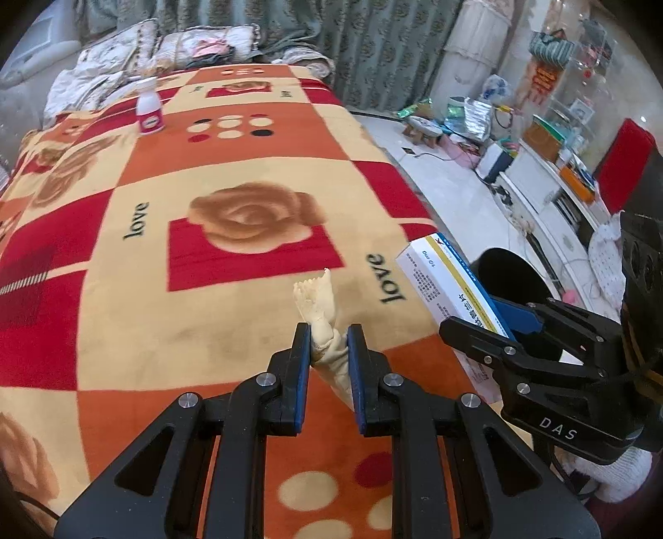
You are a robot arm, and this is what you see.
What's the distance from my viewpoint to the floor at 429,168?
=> Looks like 142.6 cm.
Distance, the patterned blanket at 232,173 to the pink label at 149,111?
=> Best guess: 24.7 cm.
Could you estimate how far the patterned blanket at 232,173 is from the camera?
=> 28.2 cm, roughly.
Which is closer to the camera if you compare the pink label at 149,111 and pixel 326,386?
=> The closer one is pixel 326,386.
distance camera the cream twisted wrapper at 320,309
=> About 12.1 cm from the camera.
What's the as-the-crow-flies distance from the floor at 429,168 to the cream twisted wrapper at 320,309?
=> Straight line: 159.6 cm.
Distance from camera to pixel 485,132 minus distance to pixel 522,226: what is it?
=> The gap is 20.4 cm.
